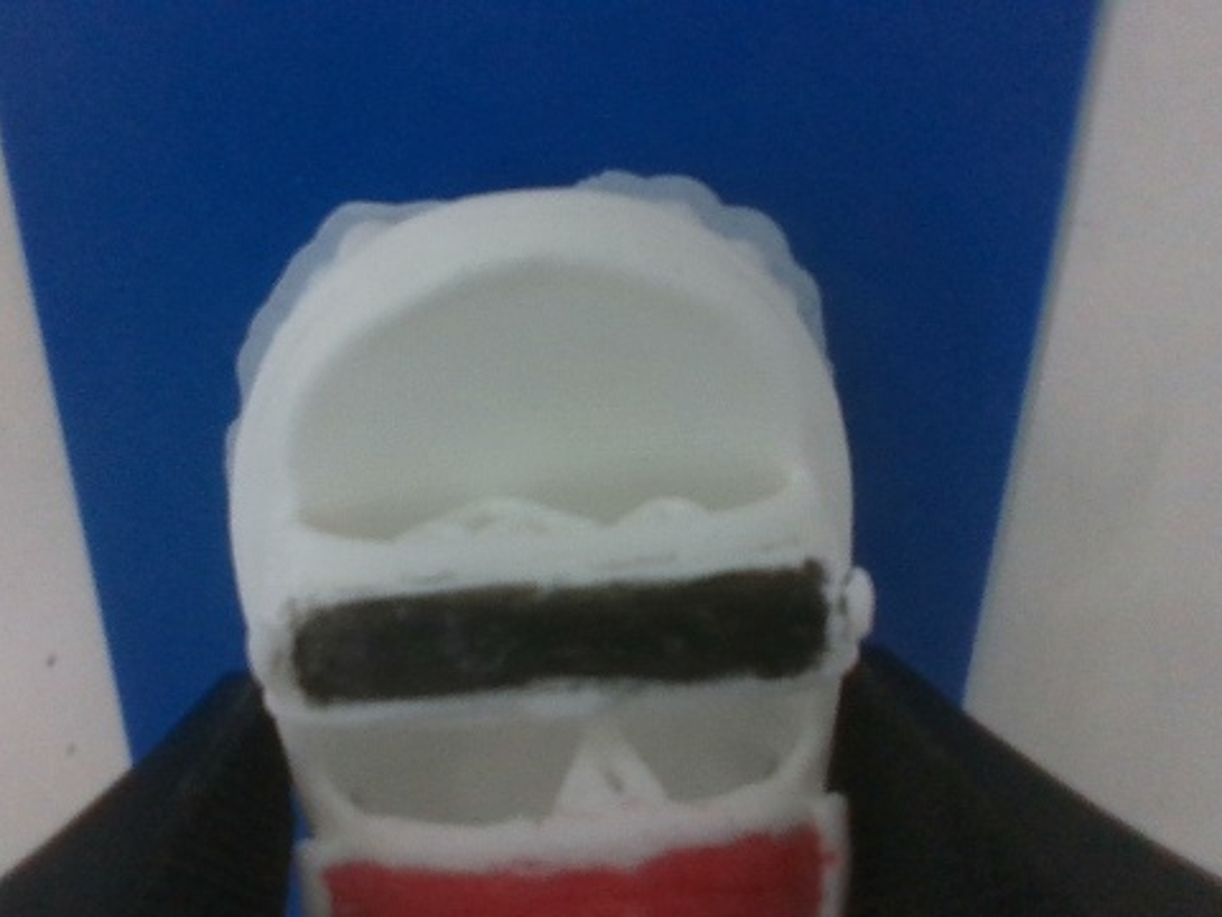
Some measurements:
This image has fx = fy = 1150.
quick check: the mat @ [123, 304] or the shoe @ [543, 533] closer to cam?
The shoe
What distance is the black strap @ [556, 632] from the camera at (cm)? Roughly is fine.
9 centimeters
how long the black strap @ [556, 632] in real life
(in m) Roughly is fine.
0.04 meters
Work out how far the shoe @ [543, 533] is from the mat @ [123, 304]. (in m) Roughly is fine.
0.05 meters
